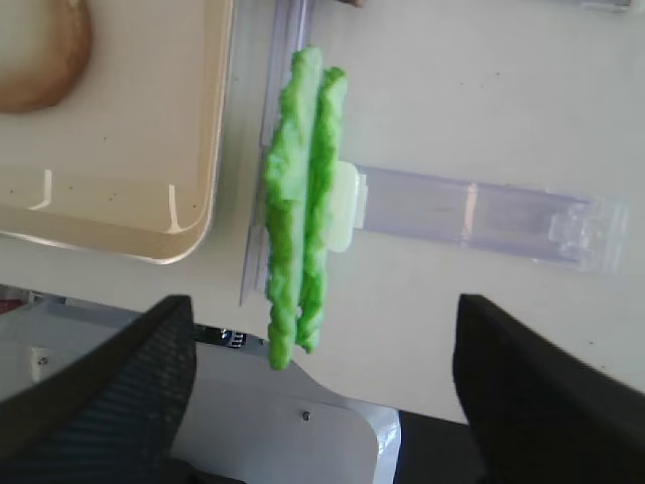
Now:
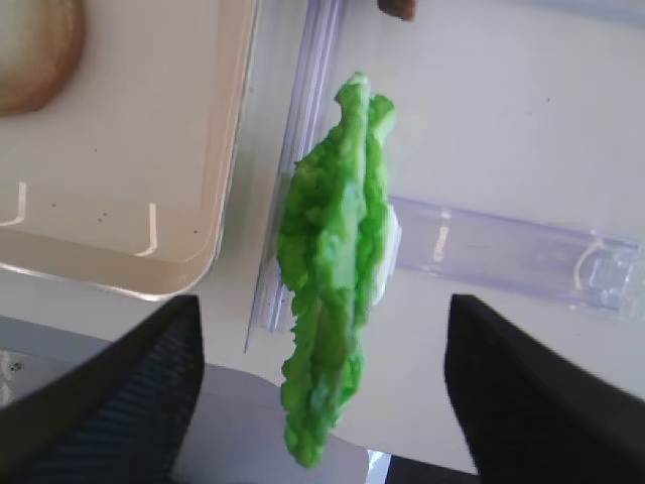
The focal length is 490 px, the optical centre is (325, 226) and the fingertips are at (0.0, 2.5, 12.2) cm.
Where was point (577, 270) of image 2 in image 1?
[537, 226]
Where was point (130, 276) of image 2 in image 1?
[140, 246]
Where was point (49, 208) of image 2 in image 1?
[71, 191]
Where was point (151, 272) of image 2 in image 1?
[158, 241]
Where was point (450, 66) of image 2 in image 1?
[405, 47]
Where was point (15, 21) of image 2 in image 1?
[32, 28]
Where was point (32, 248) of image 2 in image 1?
[58, 226]
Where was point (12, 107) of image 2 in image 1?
[31, 102]
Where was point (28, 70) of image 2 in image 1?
[44, 69]
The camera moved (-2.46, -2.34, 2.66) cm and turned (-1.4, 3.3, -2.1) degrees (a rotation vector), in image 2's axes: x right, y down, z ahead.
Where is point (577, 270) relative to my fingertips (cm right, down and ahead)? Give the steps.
Match in image 1: (537, 226)
Lens distortion: small
Without the rotation = (537, 226) rotated by (1.4, -3.3, 2.1) degrees = (504, 221)
Disparity in x = 504 − 577 = -73 px
Pixels from centre = 504 − 325 = 179 px
Depth = (focal length × move right − pixels from centre × move ahead) ÷ disparity = (490 × (-2.46) − 179 × 2.66) ÷ (-73) = (-1205.4 − 476.14) ÷ (-73) = -1681.54 ÷ (-73) = 23.0 cm
Right of the camera = (x − centre x) × depth ÷ focal length = (577 − 325) × 23.0 ÷ 490 = 11.8 cm
Down from the camera = (y − centre y) × depth ÷ focal length = (270 − 226) × 23.0 ÷ 490 = 2.1 cm
From the fingertips = (right, down, depth) − fingertips = (11.8, 2.1, 23.0) − (0.0, 2.5, 12.2) = (11.8, -0.4, 10.8) cm
Between the fingers? no
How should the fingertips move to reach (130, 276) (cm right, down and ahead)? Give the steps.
Match in image 1: (140, 246)
Lens distortion: small
Without the rotation = (140, 246) rotated by (1.4, -3.3, 2.1) degrees = (107, 227)
Disparity in y = 227 − 276 = -49 px
Pixels from centre = 227 − 226 = 1 px
Depth = (focal length × move down − pixels from centre × move ahead) ÷ disparity = (490 × (-2.34) − 1 × 2.66) ÷ (-49) = (-1146.6 − 2.66) ÷ (-49) = -1149.26 ÷ (-49) = 23.5 cm
Right of the camera = (x − centre x) × depth ÷ focal length = (130 − 325) × 23.5 ÷ 490 = -9.4 cm
Down from the camera = (y − centre y) × depth ÷ focal length = (276 − 226) × 23.5 ÷ 490 = 2.4 cm
From the fingertips = (right, down, depth) − fingertips = (-9.4, 2.4, 23.5) − (0.0, 2.5, 12.2) = (-9.4, -0.1, 11.3) cm
Between the fingers? no
